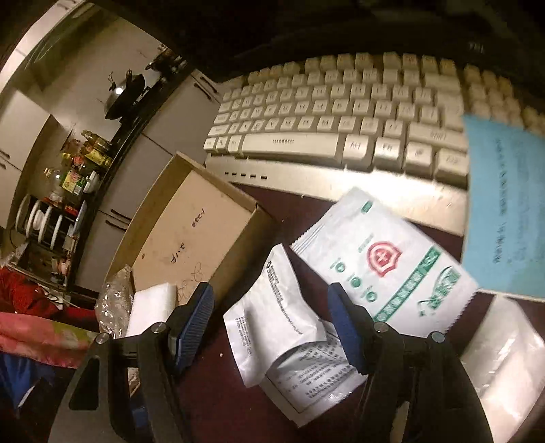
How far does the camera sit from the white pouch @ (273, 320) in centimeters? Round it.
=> 11
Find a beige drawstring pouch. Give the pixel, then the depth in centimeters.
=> Not in frame
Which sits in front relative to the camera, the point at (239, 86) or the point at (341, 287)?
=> point at (341, 287)
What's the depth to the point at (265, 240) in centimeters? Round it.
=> 16
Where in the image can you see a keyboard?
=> (340, 126)
